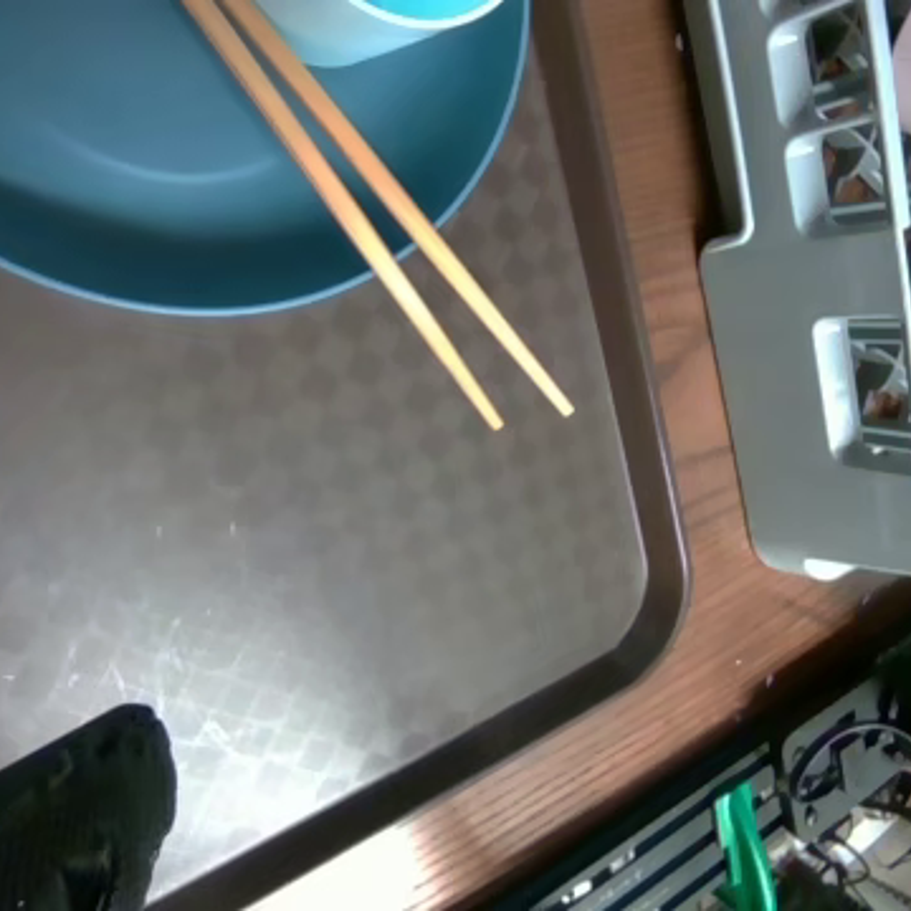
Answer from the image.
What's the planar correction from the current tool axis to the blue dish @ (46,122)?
Left: 14.3 cm, then up: 5.5 cm.

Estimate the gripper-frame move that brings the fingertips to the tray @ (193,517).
Left: 11.5 cm, then down: 6.7 cm, then forward: 16.6 cm.

